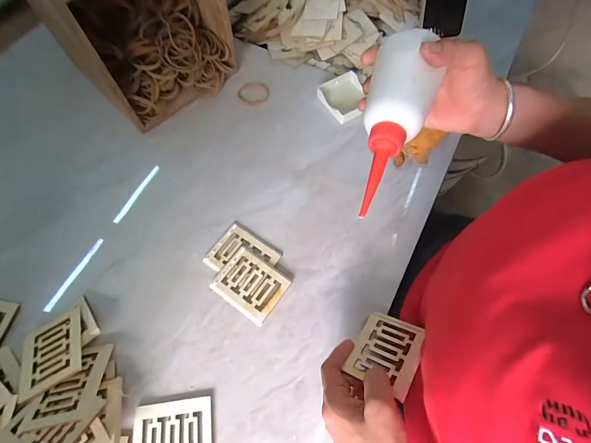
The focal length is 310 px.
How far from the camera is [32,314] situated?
383mm

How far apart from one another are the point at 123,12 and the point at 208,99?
0.513ft

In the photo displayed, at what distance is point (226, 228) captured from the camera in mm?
431

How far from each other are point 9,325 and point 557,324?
0.540 m

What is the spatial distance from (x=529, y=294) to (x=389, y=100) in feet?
0.562

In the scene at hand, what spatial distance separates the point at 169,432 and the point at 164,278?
6.68 inches

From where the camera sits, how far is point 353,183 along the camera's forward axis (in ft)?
1.509

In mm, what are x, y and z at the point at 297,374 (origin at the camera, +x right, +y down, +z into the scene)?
(2, 172, 354)

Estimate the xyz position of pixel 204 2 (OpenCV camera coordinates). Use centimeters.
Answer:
(-14.3, -34.4, 49.3)

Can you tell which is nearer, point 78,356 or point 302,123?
point 78,356

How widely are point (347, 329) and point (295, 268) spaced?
0.096m

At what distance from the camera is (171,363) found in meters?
0.359

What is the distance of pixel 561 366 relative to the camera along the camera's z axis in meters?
0.168

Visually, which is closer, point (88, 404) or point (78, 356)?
point (88, 404)

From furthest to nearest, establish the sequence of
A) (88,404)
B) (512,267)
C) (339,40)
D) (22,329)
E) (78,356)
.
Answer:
(339,40), (22,329), (78,356), (88,404), (512,267)

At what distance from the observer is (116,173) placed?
485 mm

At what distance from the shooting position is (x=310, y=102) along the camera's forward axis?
20.75 inches

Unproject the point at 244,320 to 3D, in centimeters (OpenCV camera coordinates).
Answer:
(-6.2, 12.0, 38.2)

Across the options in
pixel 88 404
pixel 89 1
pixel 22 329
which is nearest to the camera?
pixel 88 404

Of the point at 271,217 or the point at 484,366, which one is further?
the point at 271,217

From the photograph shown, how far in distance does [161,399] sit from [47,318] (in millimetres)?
172

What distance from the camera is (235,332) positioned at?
37.4 cm

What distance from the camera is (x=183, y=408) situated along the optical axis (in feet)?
1.114
